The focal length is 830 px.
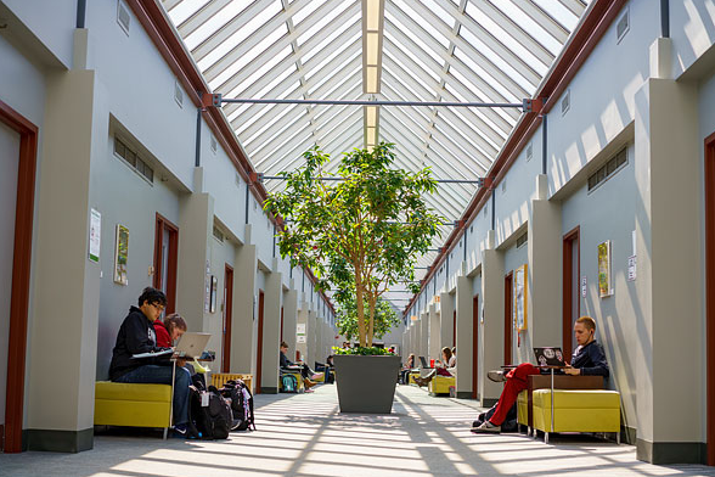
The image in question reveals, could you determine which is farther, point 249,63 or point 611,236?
point 249,63

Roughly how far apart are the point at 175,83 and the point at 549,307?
5.06m

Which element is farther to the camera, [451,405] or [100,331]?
[451,405]

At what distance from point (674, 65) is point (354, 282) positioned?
6.86 m

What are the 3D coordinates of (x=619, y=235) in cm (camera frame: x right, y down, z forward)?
(238, -3, 750)

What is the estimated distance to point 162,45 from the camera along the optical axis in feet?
26.7

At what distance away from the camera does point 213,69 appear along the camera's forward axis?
32.9 ft

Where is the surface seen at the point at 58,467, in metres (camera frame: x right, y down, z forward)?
(-1.66, 1.28, 4.60)

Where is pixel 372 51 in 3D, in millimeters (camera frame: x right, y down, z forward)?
(207, -2546, 11269)

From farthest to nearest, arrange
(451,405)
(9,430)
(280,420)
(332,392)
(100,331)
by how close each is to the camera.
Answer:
1. (332,392)
2. (451,405)
3. (280,420)
4. (100,331)
5. (9,430)

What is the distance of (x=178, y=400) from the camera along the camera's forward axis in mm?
6639

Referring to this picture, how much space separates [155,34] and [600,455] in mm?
5437

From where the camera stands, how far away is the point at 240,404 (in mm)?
7463

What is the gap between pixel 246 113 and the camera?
39.5ft

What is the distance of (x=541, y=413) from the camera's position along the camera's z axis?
7236 mm

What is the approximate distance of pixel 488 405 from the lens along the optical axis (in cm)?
1379

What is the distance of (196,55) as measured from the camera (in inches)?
371

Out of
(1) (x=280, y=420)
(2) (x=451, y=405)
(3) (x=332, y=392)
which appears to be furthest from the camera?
(3) (x=332, y=392)

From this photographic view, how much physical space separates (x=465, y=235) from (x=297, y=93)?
22.8ft

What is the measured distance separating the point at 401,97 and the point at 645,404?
8696 millimetres

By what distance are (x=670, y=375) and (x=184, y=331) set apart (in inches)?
168

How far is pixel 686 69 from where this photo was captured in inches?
218

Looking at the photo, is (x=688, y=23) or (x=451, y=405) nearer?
(x=688, y=23)
